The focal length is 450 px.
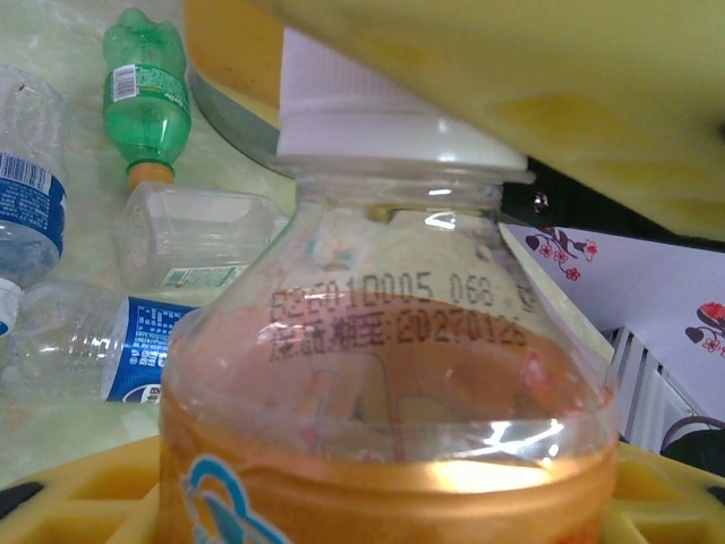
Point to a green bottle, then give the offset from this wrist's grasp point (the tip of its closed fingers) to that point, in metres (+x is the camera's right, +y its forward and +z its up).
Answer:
(145, 92), offset (-0.158, 0.223, 0.159)

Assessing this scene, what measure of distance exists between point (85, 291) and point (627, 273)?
0.65m

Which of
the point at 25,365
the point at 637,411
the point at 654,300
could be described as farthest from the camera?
the point at 654,300

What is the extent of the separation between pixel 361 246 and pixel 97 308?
20.8cm

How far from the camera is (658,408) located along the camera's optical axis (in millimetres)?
567

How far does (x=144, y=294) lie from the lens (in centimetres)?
29.5

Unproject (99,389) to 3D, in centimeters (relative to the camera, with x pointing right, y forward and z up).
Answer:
(-13.0, 21.8, -5.8)

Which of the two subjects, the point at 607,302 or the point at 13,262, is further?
the point at 607,302

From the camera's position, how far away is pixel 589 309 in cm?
66.8

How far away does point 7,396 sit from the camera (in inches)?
8.86

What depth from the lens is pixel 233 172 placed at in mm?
401

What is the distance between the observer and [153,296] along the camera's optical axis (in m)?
0.30

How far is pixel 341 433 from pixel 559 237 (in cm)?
67.6

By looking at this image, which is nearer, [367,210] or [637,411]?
[367,210]

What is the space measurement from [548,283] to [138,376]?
52.5 cm

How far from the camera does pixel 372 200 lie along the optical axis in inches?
2.46

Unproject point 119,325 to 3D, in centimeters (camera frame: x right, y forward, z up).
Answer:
(-12.1, 22.1, -2.7)

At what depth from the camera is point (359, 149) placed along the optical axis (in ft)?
0.20
